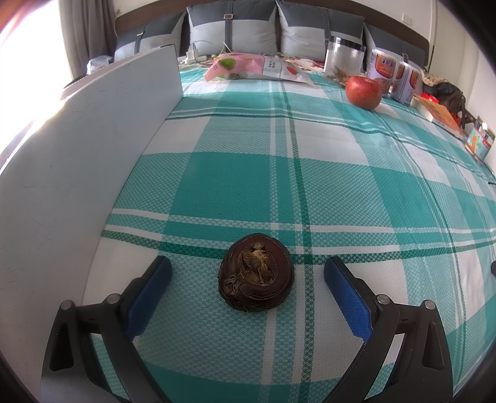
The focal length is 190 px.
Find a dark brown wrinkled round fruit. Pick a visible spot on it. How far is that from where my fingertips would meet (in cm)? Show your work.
Where the fingertips would meet: at (245, 255), depth ≈ 13.1 cm
Dark brown wrinkled round fruit: at (255, 276), depth ≈ 8.8 cm
Ahead = object depth - fingertip depth = 8.8 - 13.1 = -4.3 cm
Right of the fingertips ≈ 0.5 cm
Down from the fingertips ≈ -0.1 cm
Straight-line distance = √(ahead² + right² + down²) = √((-4.3)² + 0.5² + (-0.1)²) = 4.3 cm
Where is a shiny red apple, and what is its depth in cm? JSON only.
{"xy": [364, 93], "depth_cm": 22.3}
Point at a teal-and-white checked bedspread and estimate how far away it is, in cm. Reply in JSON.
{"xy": [379, 189], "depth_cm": 14.2}
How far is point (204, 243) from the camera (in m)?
0.12
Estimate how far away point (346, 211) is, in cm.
13.0
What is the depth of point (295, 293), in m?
0.10
